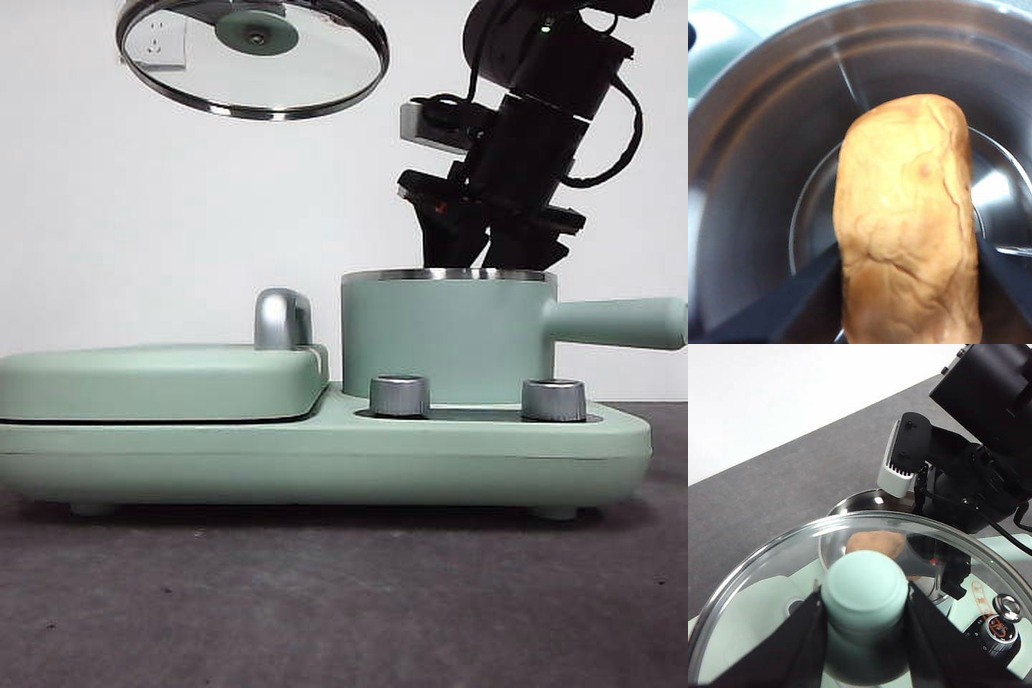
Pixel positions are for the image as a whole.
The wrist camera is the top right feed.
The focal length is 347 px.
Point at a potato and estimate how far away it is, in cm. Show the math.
Pixel: (908, 220)
Opposite edges: (834, 230), (973, 220)
Size in the image = √((973 - 834)² + (230 - 220)²) = 139 px
True size ≈ 3.9 cm
Depth = focal length × true size / size in the image = 347 × 3.9 / 139 = 9.7 cm
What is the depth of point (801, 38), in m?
0.110
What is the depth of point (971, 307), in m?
0.092
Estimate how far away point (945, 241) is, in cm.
9.0
